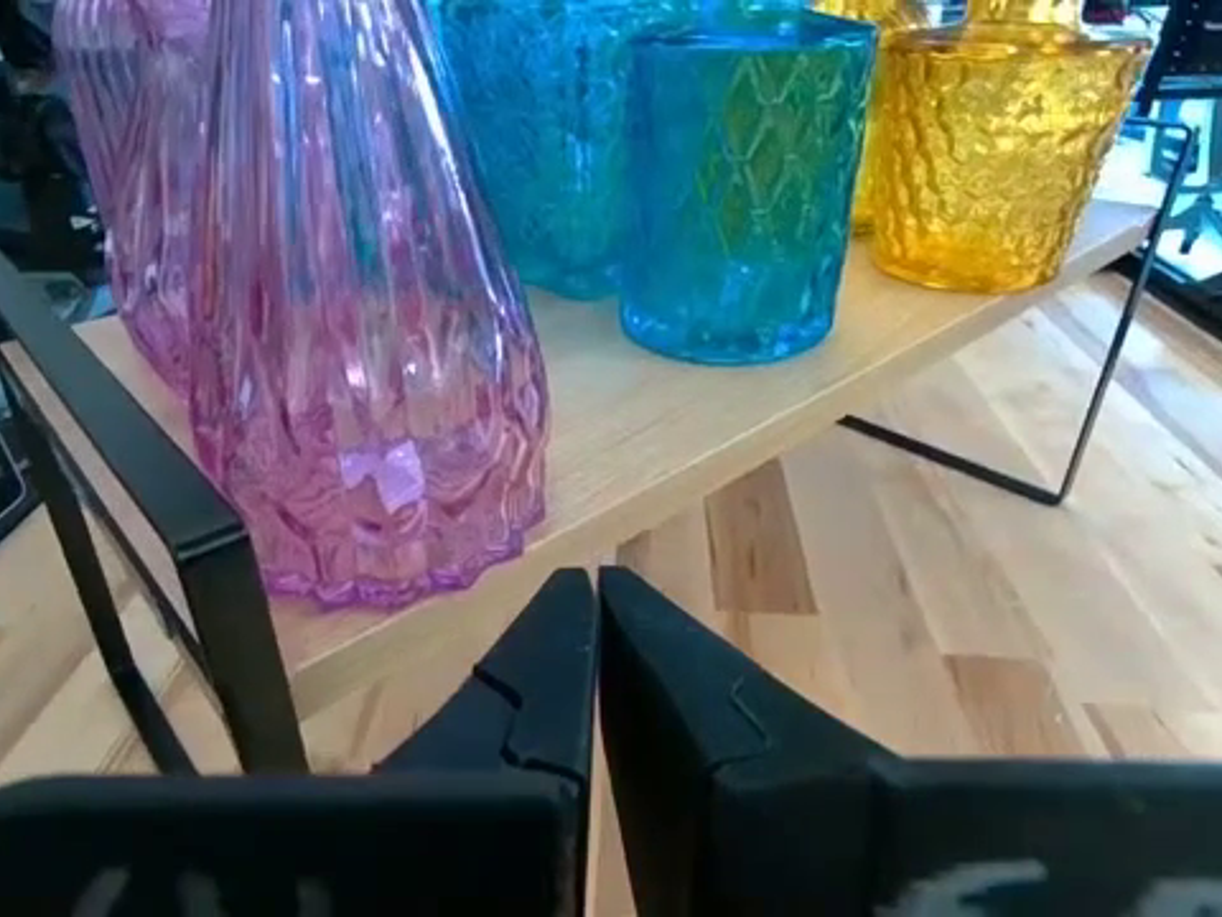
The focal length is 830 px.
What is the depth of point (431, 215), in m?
0.128
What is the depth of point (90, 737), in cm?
31.4
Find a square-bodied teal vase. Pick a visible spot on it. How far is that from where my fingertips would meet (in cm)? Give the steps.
Where the fingertips would meet: pixel (595, 601), depth ≈ 10.9 cm
Square-bodied teal vase: pixel (749, 85), depth ≈ 19.4 cm
Ahead = object depth − fingertip depth = 19.4 − 10.9 = 8.5 cm
Right of the fingertips ≈ 4.5 cm
Down from the fingertips ≈ -10.7 cm
Total distance = √(ahead² + right² + down²) = √(8.5² + 4.5² + (-10.7)²) = 14.4 cm
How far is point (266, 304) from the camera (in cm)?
12.6
